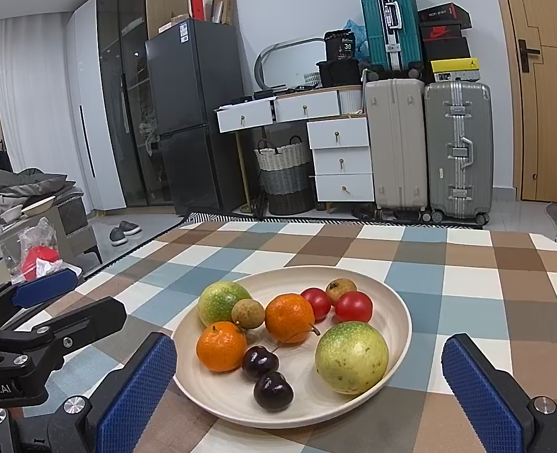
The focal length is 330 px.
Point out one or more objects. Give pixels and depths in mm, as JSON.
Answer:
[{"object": "cream plate", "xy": [379, 294], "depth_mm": 315}]

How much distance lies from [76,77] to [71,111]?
430mm

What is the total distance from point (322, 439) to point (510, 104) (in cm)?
239.6

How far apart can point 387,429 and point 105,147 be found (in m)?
3.839

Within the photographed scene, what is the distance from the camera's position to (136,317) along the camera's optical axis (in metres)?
0.381

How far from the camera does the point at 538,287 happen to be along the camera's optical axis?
28.6 cm

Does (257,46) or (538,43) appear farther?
(257,46)

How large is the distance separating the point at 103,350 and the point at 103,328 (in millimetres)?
241

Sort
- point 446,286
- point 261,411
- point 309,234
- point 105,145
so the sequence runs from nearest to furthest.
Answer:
point 261,411 < point 446,286 < point 309,234 < point 105,145

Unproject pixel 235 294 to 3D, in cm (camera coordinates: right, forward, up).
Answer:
(-4.2, 30.5, -6.4)

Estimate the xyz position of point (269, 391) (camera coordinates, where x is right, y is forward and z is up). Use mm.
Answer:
(-9, 211, -118)

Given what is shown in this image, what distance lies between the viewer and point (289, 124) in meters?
2.313

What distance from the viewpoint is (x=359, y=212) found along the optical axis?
6.775 ft

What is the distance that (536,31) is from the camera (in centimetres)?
140.1

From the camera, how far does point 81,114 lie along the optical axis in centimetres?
323.3

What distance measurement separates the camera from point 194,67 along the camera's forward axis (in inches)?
86.23

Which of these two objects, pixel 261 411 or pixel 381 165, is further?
pixel 381 165

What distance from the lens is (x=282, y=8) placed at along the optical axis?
2.138m
